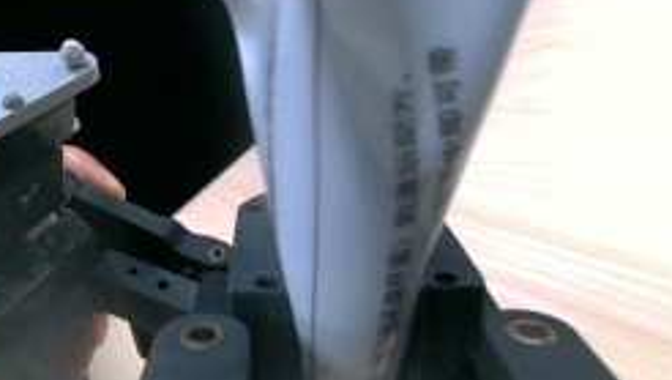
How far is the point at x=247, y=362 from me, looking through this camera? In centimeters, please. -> Close to 6.7 centimeters.
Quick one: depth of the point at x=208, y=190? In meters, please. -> 0.560 meters.
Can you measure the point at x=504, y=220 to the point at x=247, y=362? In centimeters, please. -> Looks like 27.2 centimeters.
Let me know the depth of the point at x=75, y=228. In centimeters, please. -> Looks like 17.0 centimeters.
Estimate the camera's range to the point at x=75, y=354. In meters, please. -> It's roughly 0.184 meters from the lens.
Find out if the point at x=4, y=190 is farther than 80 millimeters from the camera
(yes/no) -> yes
